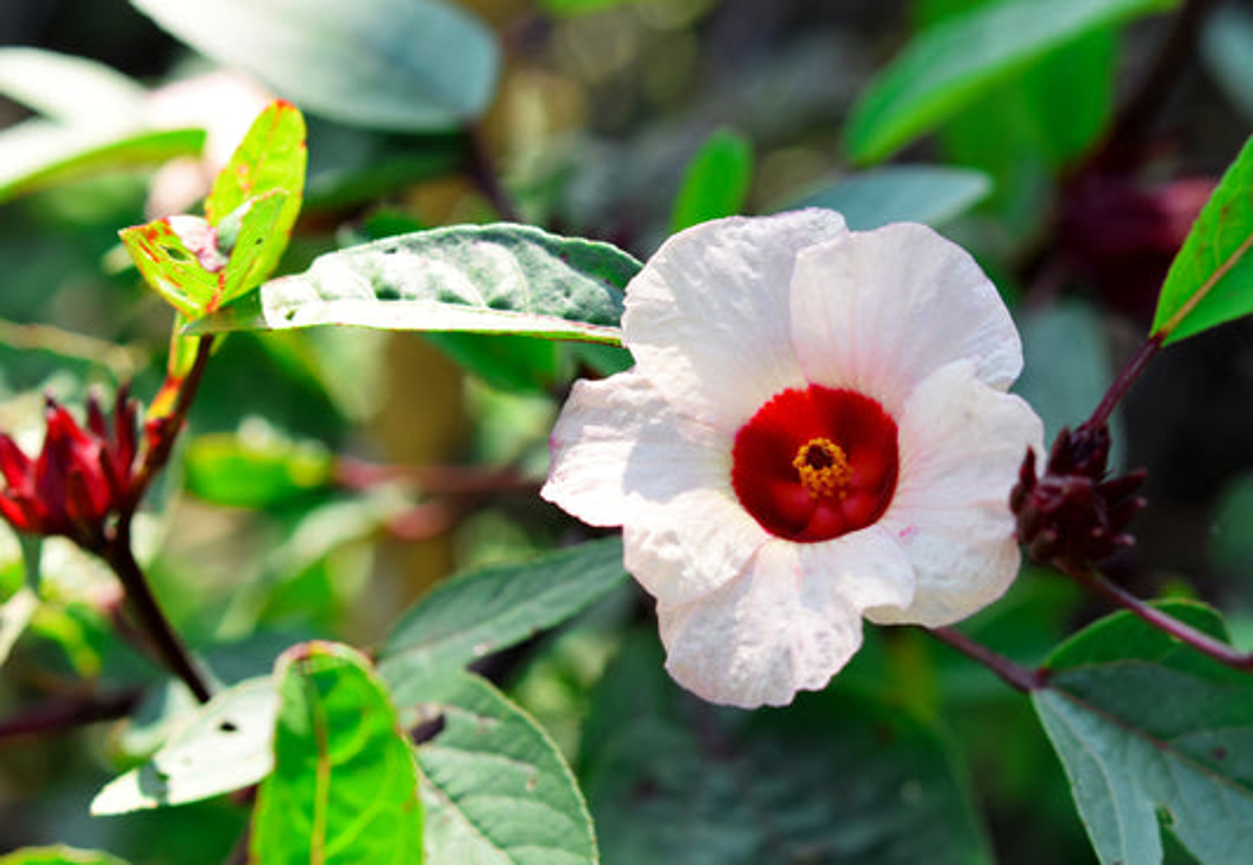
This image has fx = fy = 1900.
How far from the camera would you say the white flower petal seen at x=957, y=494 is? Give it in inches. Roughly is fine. About 11 in from the camera.
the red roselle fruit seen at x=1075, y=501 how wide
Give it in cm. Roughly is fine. That'd be about 2 cm.
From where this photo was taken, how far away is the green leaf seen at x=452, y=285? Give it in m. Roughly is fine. Its depth is about 0.30 m.
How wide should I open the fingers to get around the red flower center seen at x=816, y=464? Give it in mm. 26 mm, roughly.
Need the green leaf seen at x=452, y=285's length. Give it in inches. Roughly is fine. Best guess, 3 in.
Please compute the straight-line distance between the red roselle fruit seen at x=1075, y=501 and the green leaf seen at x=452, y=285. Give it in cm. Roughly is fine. Roughly 10 cm in a straight line.
